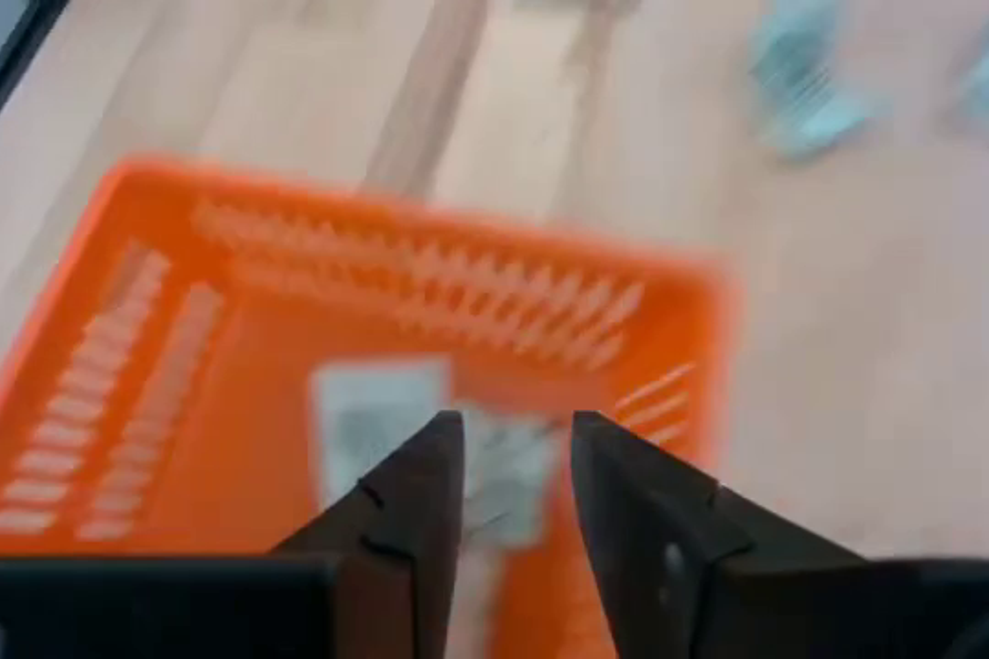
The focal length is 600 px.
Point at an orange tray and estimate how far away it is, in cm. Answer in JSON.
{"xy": [237, 280], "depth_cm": 19.0}
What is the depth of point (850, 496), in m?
0.160
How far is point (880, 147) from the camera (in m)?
0.195
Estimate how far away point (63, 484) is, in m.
0.152
